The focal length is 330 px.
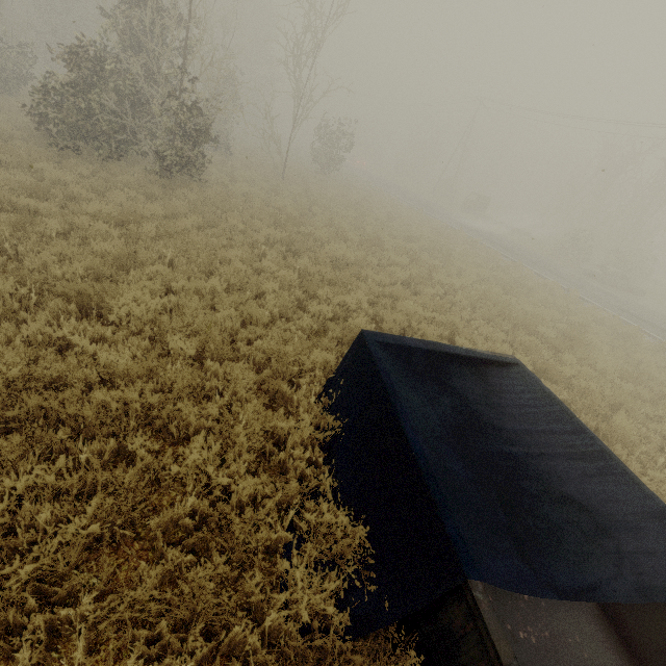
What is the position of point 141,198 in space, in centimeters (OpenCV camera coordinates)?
(-577, -405, 1002)

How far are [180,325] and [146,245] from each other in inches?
147

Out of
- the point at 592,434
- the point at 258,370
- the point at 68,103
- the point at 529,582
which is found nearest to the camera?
the point at 529,582

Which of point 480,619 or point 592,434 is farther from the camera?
point 592,434

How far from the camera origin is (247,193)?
51.1ft

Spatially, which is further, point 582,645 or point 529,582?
point 582,645

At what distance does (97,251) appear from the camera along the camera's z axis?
675 cm

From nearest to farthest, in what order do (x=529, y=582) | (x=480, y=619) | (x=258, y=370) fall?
(x=480, y=619), (x=529, y=582), (x=258, y=370)

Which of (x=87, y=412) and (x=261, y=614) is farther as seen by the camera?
(x=87, y=412)

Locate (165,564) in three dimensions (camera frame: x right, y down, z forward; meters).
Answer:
(-1.45, 2.01, 2.89)

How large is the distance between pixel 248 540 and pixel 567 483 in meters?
3.55

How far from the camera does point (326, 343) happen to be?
621cm

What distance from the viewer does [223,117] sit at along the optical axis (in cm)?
2117

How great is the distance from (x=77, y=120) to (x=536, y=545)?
17.0m

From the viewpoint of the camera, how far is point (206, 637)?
9.11 ft

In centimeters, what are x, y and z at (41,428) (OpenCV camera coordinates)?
(-305, 100, 348)

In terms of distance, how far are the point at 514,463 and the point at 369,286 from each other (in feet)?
20.2

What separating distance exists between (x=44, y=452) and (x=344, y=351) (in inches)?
176

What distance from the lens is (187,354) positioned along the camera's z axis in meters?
5.04

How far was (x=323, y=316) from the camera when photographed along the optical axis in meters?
7.45

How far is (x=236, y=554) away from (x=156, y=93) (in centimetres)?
1842

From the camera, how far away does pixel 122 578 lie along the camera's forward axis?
275 cm
